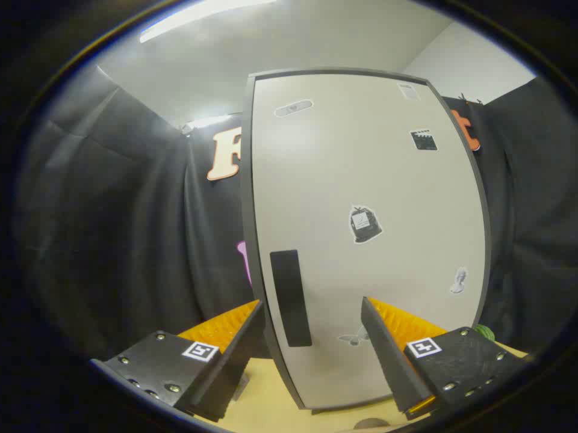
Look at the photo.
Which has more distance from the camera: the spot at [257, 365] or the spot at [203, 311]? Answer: the spot at [203, 311]
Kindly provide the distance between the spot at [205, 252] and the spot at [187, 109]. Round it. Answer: 135 cm
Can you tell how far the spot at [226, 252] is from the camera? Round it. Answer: 84 cm
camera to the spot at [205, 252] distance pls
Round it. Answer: 86 cm
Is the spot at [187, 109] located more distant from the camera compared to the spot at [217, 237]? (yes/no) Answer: yes
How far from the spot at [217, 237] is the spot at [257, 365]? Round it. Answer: 65 cm
